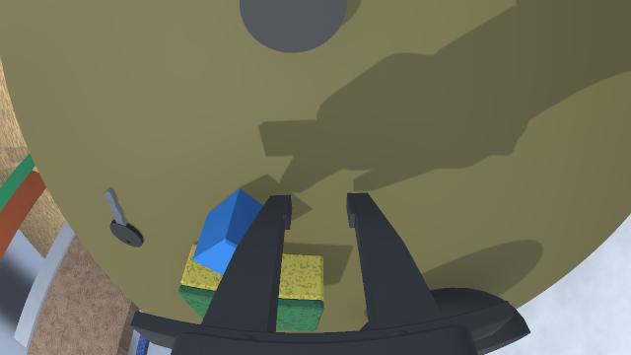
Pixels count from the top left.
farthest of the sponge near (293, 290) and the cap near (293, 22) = the sponge
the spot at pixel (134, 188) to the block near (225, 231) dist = 0.069 m
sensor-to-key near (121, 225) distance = 0.134 m
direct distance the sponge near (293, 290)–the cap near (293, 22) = 0.128 m
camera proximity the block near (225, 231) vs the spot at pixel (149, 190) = the block near (225, 231)
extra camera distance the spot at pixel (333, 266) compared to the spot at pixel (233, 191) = 0.048 m
